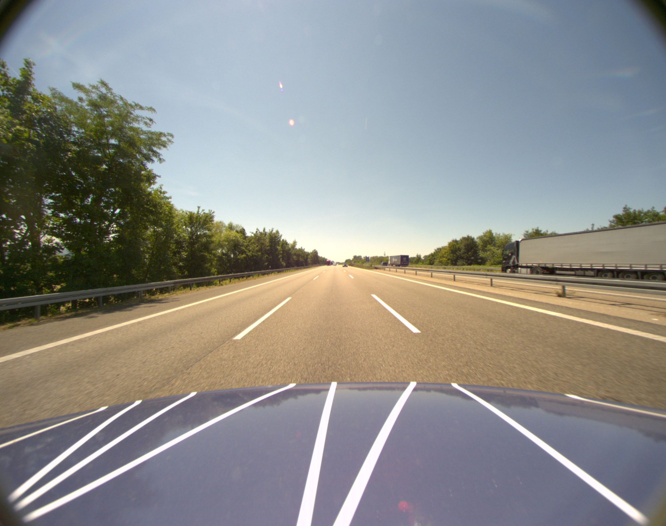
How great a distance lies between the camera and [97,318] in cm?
799

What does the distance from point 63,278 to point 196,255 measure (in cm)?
1000

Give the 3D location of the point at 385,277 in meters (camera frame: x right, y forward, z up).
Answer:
(4.82, 22.06, -1.13)

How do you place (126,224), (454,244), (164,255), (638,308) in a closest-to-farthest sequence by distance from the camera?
(638,308)
(126,224)
(164,255)
(454,244)

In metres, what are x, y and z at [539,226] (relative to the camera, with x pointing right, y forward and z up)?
(33.04, 37.68, 6.29)

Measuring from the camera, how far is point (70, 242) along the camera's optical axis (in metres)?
13.0

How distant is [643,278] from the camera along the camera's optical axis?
1528 centimetres

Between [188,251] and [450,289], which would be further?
[188,251]

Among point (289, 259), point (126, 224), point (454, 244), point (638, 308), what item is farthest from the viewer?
point (289, 259)

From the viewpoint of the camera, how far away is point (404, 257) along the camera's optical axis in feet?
231

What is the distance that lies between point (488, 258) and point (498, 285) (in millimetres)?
47507

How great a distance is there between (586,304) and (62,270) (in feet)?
70.1

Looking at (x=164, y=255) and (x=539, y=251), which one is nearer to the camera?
(x=164, y=255)

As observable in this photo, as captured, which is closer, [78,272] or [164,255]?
[78,272]

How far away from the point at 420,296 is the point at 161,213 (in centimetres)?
1693

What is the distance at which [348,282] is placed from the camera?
60.2ft

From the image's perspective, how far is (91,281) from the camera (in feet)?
38.3

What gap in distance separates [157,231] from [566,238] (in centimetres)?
3440

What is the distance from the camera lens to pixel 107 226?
1337 cm

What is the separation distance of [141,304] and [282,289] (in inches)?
284

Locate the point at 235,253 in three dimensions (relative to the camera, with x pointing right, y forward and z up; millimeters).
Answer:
(-15464, 36679, 1956)

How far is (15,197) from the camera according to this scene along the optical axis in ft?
31.6

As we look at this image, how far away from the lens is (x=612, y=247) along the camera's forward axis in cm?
1688
